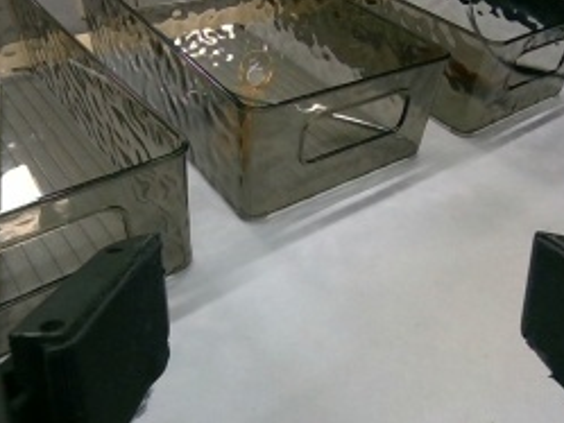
- Okay, point 472,73 versus point 225,211: which one's closer to the camera?
= point 225,211
- Measure the straight-line distance from point 497,21 to point 112,32. I need it in cm. Just the number.
= 35.6
- Of point 112,32 and point 80,340, which has the smaller depth?
= point 80,340
- Compare point 300,417 with point 361,19: which one is closer to the camera?
= point 300,417
- please estimate depth for point 497,21
I need it in cm. Just the number.
= 47.6
- What's the length of the vector from point 225,211 to point 472,73 in cm? Just the number.
= 20.5
